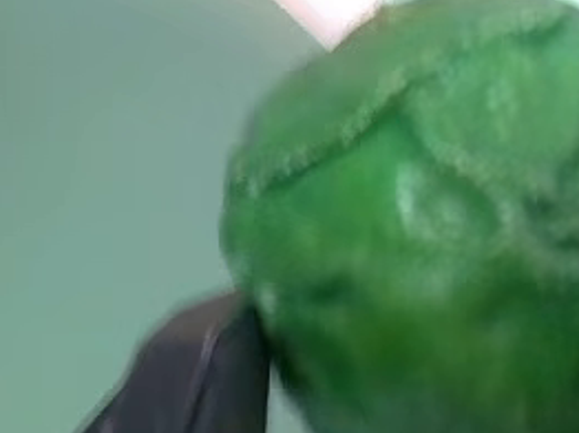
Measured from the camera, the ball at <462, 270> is 7.6 cm away.
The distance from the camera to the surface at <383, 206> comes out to 7.8 cm.
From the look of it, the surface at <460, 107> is 7.9 cm from the camera.
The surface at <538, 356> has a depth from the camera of 7.8 cm.
